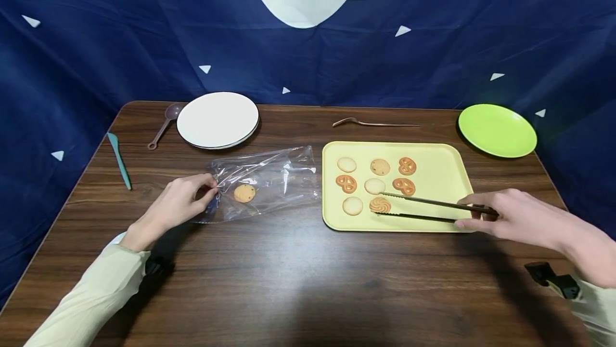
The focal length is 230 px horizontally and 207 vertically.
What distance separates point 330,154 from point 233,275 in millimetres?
316

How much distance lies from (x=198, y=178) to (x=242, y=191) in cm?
9.5

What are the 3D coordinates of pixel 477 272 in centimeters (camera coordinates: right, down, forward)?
(28.7, 19.7, 40.2)

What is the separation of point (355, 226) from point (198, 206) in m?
0.283

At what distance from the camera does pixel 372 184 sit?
474 mm

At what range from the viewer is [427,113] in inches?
23.55

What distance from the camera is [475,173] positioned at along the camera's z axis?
49.6 centimetres

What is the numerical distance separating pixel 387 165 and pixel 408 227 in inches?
5.85

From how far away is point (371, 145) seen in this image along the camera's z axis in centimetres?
52.3

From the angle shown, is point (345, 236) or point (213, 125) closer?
point (345, 236)

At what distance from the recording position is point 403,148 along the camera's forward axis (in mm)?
523

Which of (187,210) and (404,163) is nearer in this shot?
(187,210)

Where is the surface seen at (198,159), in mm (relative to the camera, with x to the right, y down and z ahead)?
(-254, -32, 490)

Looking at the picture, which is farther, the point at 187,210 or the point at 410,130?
the point at 410,130

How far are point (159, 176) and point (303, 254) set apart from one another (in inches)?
13.78

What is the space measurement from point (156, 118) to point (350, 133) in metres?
0.473

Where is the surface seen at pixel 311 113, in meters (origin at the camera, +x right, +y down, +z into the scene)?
(-0.011, -0.167, 0.574)

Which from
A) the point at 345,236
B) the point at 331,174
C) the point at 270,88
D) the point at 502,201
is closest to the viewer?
the point at 502,201

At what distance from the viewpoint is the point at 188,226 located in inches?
16.76

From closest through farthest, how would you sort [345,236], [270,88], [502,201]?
[502,201]
[345,236]
[270,88]

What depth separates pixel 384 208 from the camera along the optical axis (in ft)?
1.449

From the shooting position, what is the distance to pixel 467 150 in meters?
0.532

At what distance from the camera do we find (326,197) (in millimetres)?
458
